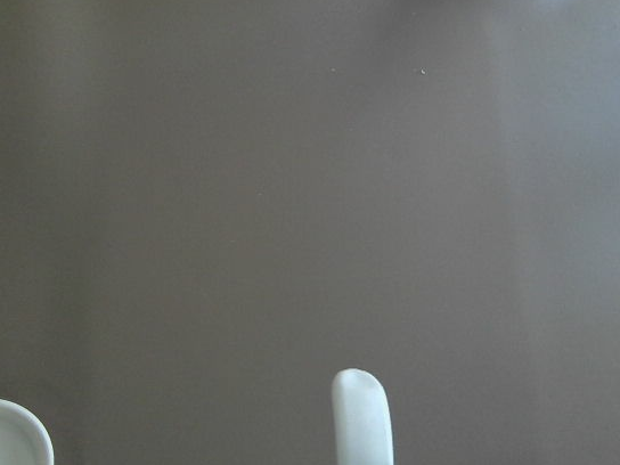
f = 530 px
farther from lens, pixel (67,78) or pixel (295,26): pixel (295,26)
